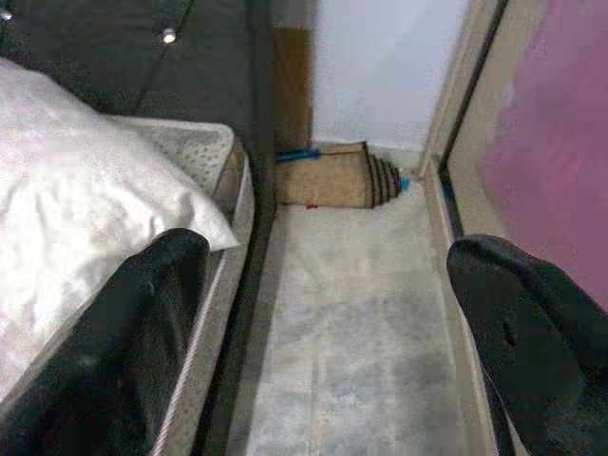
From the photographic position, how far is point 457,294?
0.101 metres

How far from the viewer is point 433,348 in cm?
86.3

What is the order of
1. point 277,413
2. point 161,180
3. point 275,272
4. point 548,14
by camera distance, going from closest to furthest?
point 161,180, point 548,14, point 277,413, point 275,272

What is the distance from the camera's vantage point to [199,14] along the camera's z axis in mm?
604

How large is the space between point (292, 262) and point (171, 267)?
926 millimetres

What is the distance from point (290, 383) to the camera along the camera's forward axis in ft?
2.654

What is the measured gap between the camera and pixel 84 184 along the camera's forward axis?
423 mm

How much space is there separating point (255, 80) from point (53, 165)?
1.241 ft

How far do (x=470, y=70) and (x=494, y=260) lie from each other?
1.003 m

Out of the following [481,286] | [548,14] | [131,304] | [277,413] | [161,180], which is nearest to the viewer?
[131,304]

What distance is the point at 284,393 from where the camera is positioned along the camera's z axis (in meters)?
0.797

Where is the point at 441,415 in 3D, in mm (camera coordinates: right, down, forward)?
(274, 377, 773)

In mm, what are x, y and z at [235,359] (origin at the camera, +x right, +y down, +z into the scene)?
(-137, 256, 753)

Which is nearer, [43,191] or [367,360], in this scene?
[43,191]

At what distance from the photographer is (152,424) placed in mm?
70

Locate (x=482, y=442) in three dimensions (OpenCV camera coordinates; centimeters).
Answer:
(32.0, 38.6, 69.3)

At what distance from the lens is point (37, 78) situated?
56.3 centimetres

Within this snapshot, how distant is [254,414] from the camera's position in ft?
2.529

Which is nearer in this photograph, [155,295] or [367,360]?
[155,295]

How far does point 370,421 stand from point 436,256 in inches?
18.19

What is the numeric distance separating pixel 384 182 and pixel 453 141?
0.218 m

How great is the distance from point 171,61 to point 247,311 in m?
0.512

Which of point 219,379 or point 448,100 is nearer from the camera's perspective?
point 219,379
